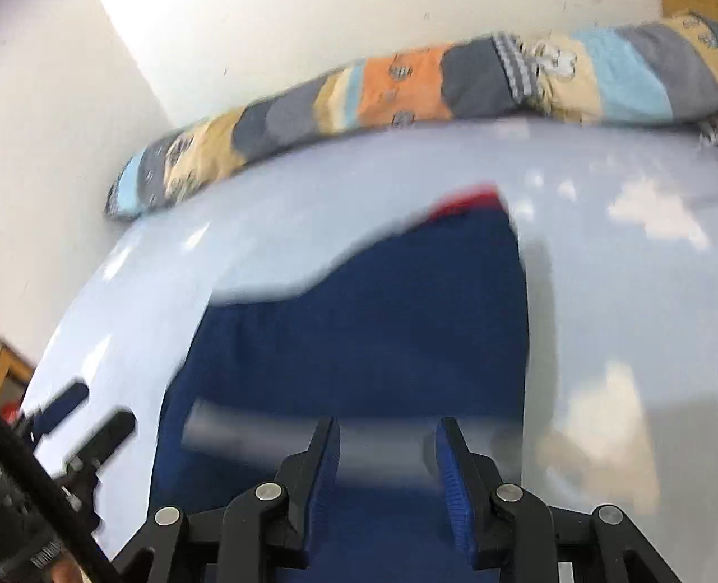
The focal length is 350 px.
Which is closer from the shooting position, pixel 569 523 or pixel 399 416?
pixel 569 523

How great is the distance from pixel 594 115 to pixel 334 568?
26.87 inches

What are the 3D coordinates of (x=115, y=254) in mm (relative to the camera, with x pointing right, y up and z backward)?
(-748, 139, -864)

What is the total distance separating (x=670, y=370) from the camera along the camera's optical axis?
0.546ft

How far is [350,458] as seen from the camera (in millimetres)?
168

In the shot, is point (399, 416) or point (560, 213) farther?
point (560, 213)

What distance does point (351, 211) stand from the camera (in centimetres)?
45.4

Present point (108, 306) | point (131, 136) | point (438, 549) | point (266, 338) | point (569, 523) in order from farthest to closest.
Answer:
1. point (131, 136)
2. point (108, 306)
3. point (266, 338)
4. point (438, 549)
5. point (569, 523)

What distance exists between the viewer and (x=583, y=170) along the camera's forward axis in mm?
359

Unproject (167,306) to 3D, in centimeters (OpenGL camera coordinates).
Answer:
(-29.9, -1.5, -47.8)

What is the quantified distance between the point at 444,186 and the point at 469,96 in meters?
0.243

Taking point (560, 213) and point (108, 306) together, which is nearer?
point (560, 213)

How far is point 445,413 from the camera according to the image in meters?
0.162

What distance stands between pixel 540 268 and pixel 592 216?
0.342ft

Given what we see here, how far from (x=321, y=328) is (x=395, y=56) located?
26.91 inches

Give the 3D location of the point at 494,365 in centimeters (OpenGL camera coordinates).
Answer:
(7.2, -3.8, -17.0)

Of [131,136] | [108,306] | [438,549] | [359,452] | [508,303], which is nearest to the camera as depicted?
[438,549]

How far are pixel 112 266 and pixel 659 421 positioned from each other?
43.72 inches

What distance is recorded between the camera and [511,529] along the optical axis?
57mm

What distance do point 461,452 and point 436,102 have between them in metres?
0.619

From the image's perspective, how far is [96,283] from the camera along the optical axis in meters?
0.785

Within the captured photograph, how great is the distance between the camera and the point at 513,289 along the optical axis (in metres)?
0.199

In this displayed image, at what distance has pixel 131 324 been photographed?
19.68 inches
